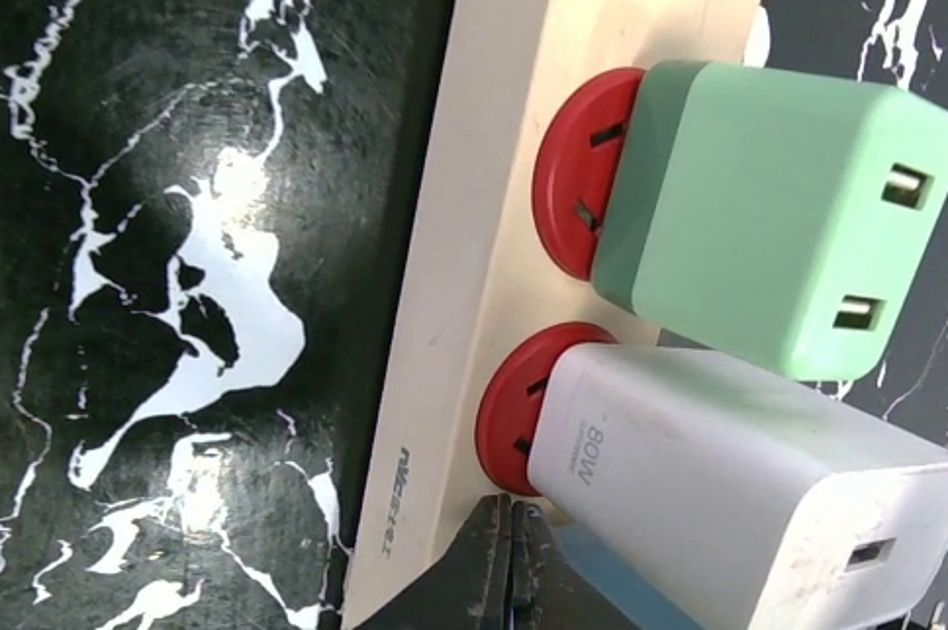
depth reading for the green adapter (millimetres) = 104
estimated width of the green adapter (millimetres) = 49
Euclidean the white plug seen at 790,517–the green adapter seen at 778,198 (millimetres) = 44
